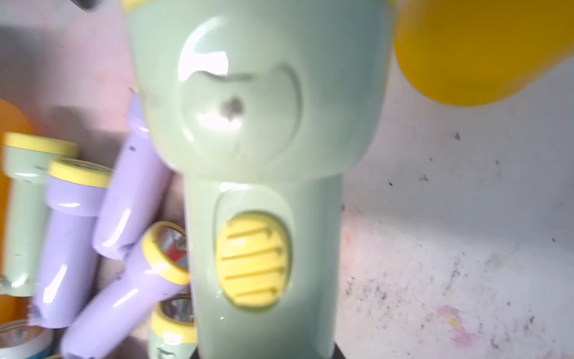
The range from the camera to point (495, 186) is 19cm.
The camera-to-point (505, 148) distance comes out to 19cm.
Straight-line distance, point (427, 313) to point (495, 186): 9cm.
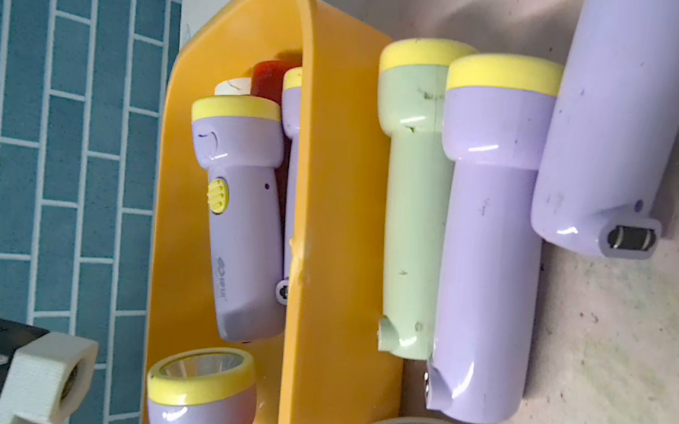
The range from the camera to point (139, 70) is 77cm.
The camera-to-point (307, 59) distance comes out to 21cm.
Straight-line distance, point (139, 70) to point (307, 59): 62cm.
